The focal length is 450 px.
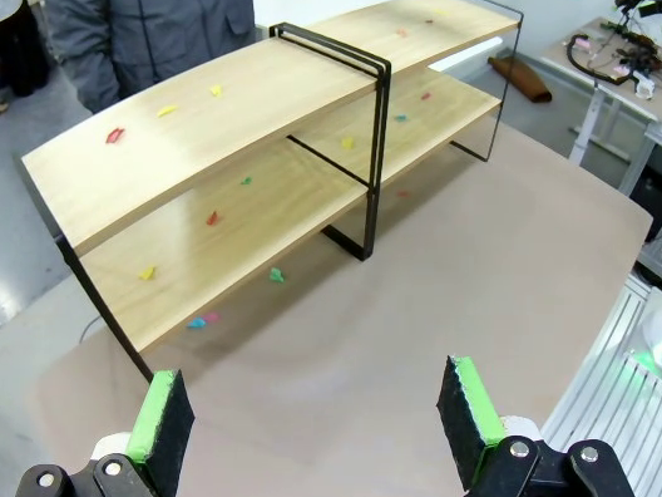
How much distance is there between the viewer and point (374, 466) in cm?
55.4

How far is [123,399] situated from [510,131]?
3.386 feet

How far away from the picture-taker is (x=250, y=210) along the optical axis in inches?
24.87

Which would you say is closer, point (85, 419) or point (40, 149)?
point (40, 149)

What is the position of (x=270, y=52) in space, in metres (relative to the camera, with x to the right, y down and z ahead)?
(-0.080, -0.266, 0.575)

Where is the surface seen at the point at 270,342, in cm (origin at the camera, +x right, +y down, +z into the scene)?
(-9.2, 14.1, 67.4)

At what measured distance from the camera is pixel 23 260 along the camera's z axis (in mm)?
1769

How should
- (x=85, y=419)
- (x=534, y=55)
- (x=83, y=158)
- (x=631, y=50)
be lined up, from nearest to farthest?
(x=83, y=158) < (x=85, y=419) < (x=631, y=50) < (x=534, y=55)

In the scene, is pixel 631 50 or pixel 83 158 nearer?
pixel 83 158

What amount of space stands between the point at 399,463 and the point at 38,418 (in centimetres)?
54.2

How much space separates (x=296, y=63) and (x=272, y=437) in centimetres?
49.4

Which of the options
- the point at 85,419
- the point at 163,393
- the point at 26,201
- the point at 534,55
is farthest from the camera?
the point at 534,55

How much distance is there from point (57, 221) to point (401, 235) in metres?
0.595

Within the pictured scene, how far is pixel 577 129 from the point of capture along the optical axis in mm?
2712

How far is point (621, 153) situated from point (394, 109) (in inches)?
100.66

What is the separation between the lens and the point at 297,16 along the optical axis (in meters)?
1.593

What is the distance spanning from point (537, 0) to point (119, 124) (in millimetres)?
3518

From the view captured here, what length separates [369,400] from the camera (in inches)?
24.26

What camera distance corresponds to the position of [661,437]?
67.9 centimetres

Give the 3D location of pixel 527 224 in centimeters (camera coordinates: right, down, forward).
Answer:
(39.1, -5.0, 85.1)

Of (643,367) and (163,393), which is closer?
(163,393)

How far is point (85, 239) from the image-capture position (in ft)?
1.165

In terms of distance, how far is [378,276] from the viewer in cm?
76.3
